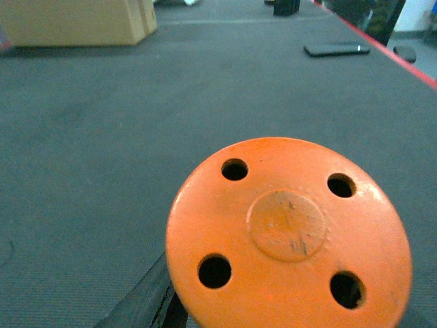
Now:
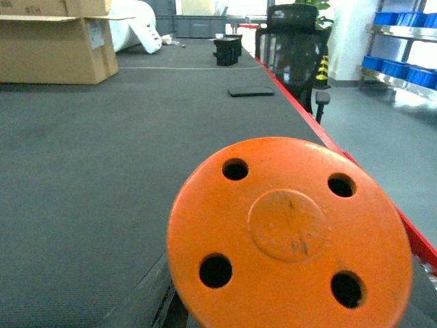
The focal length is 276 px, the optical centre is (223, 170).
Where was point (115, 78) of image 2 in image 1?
[156, 37]
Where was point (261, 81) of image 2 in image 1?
[343, 35]
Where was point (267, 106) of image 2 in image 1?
[367, 71]
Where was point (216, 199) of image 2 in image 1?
moved
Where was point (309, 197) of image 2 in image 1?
moved
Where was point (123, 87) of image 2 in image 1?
[167, 48]
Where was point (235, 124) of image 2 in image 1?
[334, 98]
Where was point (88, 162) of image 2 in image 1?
[142, 166]
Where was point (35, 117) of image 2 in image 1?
[65, 92]
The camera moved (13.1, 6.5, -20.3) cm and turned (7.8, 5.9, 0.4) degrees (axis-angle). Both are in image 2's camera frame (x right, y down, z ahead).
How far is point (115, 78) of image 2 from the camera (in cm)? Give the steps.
Match in image 1: (156, 37)
Lens distortion: small
Without the rotation = (156, 37) rotated by (-7.8, -5.9, -0.4) degrees = (129, 78)
Shift in x = 129 − 115 = 14 px
Pixels from centre = 129 − 223 = -94 px
Depth = (focal length × move right − pixels from centre × move ahead) ÷ shift = (276 × 13.1 − (-94) × (-20.3)) ÷ 14 = (3615.6 − 1908.2) ÷ 14 = 1707.4 ÷ 14 = 122.0 cm
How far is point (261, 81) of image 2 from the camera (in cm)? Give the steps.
Match in image 1: (343, 35)
Lens distortion: small
Without the rotation = (343, 35) rotated by (-7.8, -5.9, -0.4) degrees = (304, 82)
Shift in x = 304 − 261 = 43 px
Pixels from centre = 304 − 223 = 81 px
Depth = (focal length × move right − pixels from centre × move ahead) ÷ shift = (276 × 13.1 − 81 × (-20.3)) ÷ 43 = (3615.6 − (-1644.3)) ÷ 43 = 5259.9 ÷ 43 = 122.3 cm
